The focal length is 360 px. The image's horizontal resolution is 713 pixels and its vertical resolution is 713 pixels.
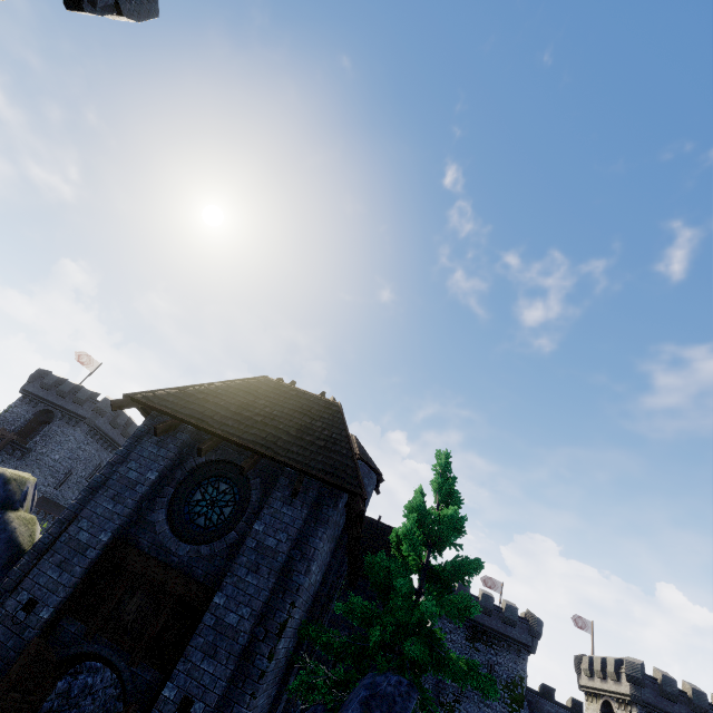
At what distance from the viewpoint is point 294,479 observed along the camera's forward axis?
29.0ft

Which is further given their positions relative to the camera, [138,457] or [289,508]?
[138,457]

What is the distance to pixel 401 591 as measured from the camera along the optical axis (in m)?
8.71

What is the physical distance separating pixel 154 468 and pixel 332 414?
508 centimetres

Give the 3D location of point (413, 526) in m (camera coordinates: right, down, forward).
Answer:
(1.71, 5.06, 10.62)

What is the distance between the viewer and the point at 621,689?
117 feet

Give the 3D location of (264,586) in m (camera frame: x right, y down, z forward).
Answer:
(-1.92, 4.80, 7.43)

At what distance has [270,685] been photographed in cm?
759

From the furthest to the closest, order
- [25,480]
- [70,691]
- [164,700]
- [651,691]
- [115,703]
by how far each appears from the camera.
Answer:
[651,691] > [115,703] > [25,480] > [70,691] > [164,700]

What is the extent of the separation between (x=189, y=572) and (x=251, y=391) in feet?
17.2

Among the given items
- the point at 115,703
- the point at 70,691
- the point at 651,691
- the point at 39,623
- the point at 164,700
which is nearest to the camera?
the point at 164,700

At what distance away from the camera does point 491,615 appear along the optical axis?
1481 inches

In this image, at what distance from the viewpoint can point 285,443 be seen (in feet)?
31.1

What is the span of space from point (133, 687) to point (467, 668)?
7.55 meters

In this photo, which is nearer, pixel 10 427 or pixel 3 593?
pixel 3 593

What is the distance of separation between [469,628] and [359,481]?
3983 cm

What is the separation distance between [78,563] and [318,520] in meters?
5.13

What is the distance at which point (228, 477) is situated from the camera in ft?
30.4

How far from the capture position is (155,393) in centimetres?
1028

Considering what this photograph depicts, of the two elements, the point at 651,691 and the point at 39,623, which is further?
the point at 651,691

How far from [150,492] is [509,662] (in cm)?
4334

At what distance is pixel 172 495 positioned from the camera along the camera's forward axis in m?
9.00

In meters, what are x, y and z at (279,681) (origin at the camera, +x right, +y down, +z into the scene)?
(-1.87, 7.84, 8.61)
